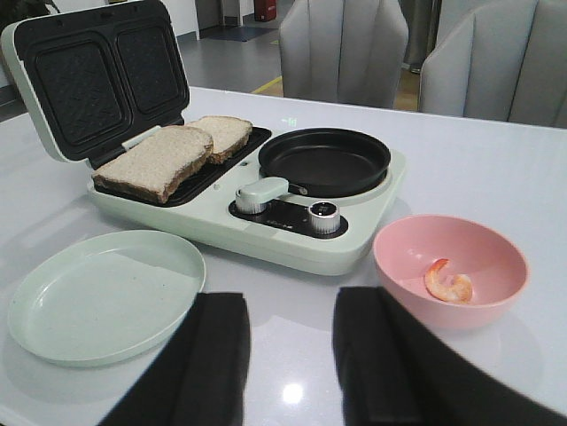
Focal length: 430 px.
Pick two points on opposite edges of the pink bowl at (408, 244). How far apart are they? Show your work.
Physical size ≈ 13.0 cm
Edges: (396, 221), (502, 313)
Apparent size = sqrt((502 - 396)^2 + (313 - 221)^2) = 140 px
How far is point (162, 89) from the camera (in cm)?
66.5
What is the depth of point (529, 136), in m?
0.76
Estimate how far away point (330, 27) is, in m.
1.72
